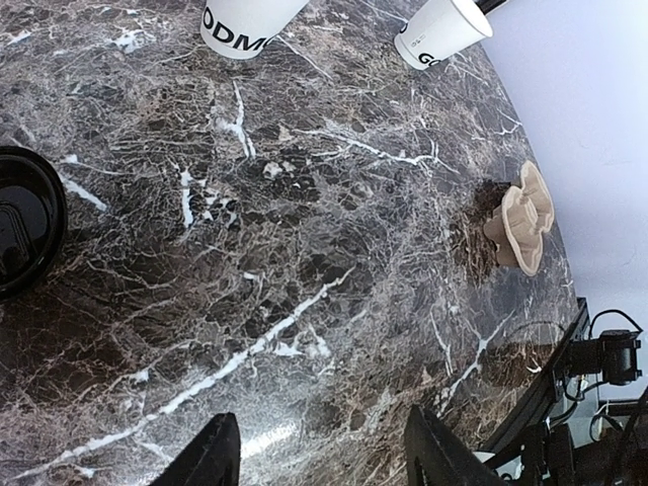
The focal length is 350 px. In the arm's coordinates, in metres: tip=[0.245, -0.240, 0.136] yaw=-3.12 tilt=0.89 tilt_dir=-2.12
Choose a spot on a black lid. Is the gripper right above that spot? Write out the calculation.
Black lid: pixel (32, 196)
Spot straight below the gripper: (207, 385)
Gap right in the picture ≈ -0.118 m
Gap up in the picture ≈ 0.097 m
Picture right, in the arm's axes = (cos(yaw), sin(yaw)) = (cos(-3.12), sin(-3.12)) = (-1.000, -0.022)
Picture up, in the arm's axes = (-sin(yaw), cos(yaw)) = (0.022, -1.000)
Move = gap right × picture right + gap up × picture up = -0.118 × (-1.000, -0.022) + 0.097 × (0.022, -1.000) = (0.120, -0.094) m
Target = tip + move = (0.245, -0.240) + (0.120, -0.094) = (0.365, -0.334) m
Distance to move = √(0.120² + (-0.094)²) = 0.152 m
Lined up (within 0.02 m)? 0.152 ≥ 0.02, so no
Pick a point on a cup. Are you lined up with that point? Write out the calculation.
Cup: pixel (447, 25)
Spot straight below the gripper: (207, 385)
Gap right in the picture ≈ 0.208 m
Gap up in the picture ≈ 0.366 m
Picture right, in the arm's axes = (cos(yaw), sin(yaw)) = (cos(-3.12), sin(-3.12)) = (-1.000, -0.022)
Picture up, in the arm's axes = (-sin(yaw), cos(yaw)) = (0.022, -1.000)
Move = gap right × picture right + gap up × picture up = 0.208 × (-1.000, -0.022) + 0.366 × (0.022, -1.000) = (-0.200, -0.371) m
Target = tip + move = (0.245, -0.240) + (-0.200, -0.371) = (0.045, -0.611) m
Distance to move = √((-0.200)² + (-0.371)²) = 0.421 m
Lined up (within 0.02 m)? 0.421 ≥ 0.02, so no
